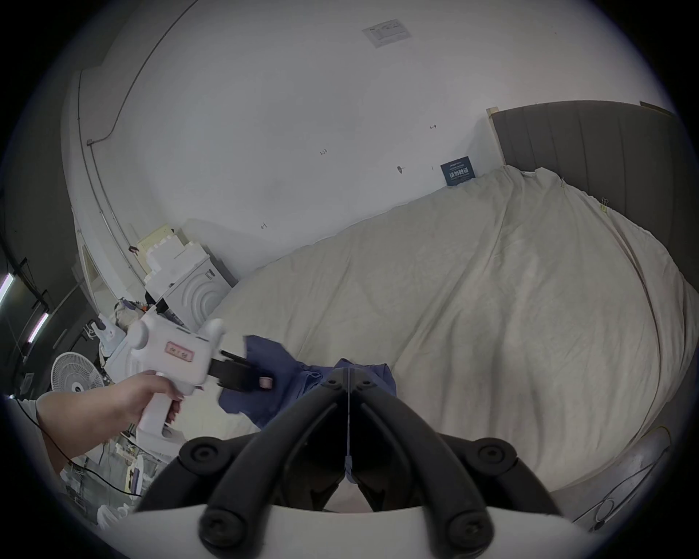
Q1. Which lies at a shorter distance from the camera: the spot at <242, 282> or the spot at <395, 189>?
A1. The spot at <395, 189>.

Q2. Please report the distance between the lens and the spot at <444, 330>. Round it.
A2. About 0.33 metres.

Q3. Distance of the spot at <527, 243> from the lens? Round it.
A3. About 0.35 metres.

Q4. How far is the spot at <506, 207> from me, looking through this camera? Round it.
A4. About 0.48 metres.

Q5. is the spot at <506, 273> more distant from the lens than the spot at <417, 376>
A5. Yes.

